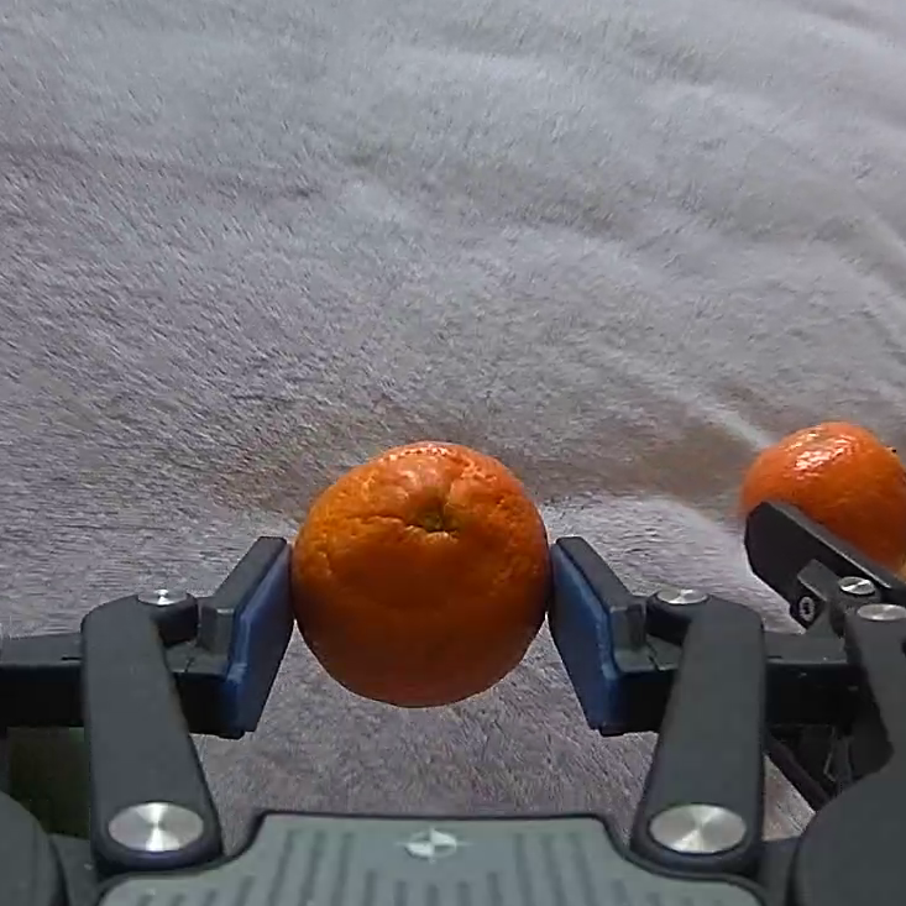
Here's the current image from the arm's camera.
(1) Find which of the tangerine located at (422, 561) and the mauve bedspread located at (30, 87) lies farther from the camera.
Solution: the mauve bedspread
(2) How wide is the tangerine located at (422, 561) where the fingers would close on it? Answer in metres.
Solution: about 0.039 meters
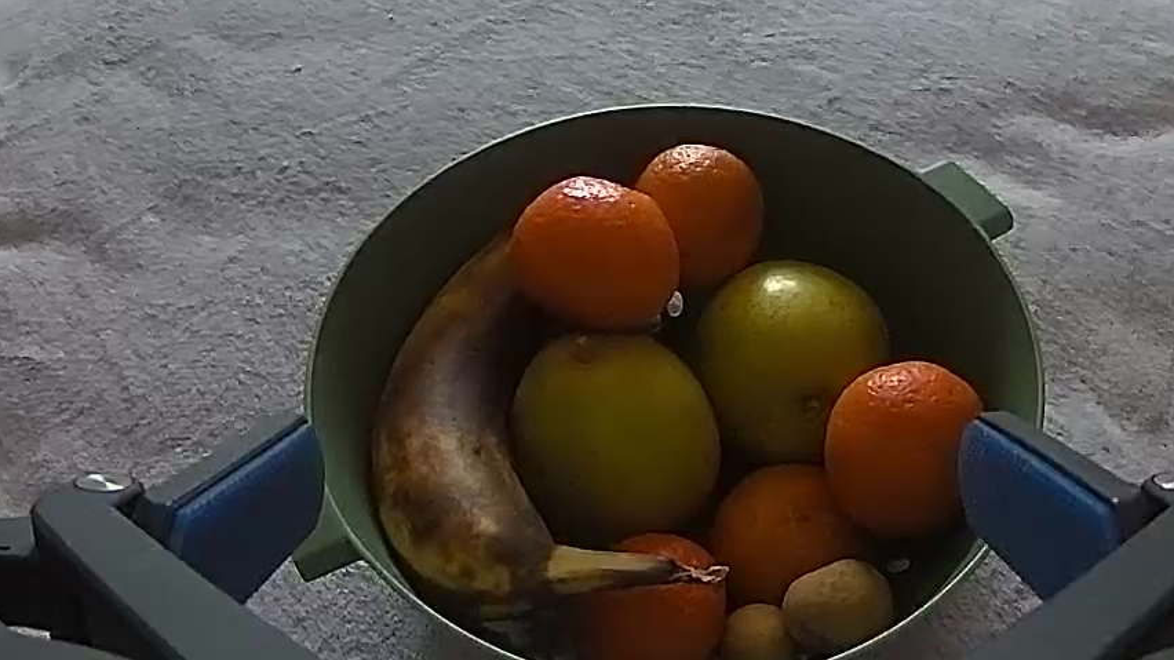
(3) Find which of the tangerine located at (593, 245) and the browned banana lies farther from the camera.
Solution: the tangerine
